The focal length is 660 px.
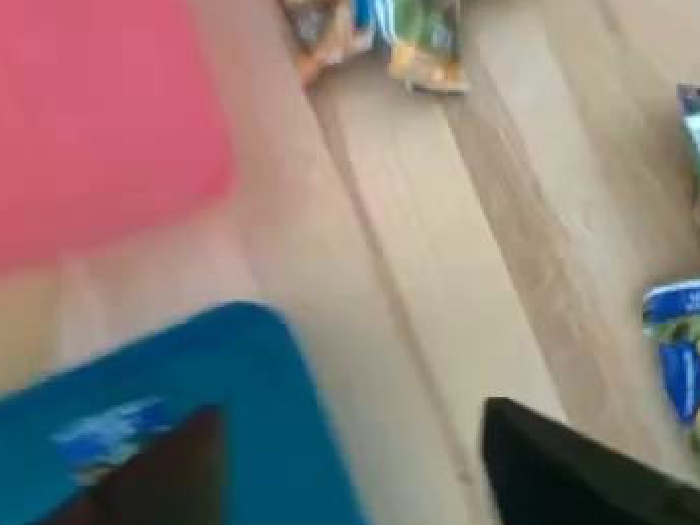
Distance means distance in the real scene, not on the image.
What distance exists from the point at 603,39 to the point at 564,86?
22mm

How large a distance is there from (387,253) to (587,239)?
0.076m

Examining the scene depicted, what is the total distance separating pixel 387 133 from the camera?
0.267 metres

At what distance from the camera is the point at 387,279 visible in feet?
0.872

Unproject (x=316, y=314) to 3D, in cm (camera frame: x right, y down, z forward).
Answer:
(-1.4, 2.1, 26.6)

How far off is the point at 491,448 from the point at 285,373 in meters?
0.168

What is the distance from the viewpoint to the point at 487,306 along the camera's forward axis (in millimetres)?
264

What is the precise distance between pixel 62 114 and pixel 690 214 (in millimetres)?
254

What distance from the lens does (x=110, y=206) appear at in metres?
0.270

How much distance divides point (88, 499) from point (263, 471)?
0.202m

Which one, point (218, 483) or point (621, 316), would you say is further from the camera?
point (621, 316)

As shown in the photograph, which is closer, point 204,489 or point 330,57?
point 204,489

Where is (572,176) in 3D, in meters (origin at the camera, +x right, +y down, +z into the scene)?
(0.085, -0.033, 0.265)

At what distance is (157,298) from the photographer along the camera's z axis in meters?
0.268

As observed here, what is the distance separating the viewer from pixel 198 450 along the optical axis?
0.270ft

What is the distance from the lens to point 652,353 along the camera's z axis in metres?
0.261

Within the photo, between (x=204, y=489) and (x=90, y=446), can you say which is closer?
(x=204, y=489)

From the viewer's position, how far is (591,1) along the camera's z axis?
26.6cm

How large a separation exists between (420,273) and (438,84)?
74 mm

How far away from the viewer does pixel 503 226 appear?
0.869 feet

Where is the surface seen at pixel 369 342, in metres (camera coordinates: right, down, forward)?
(0.007, 0.033, 0.265)
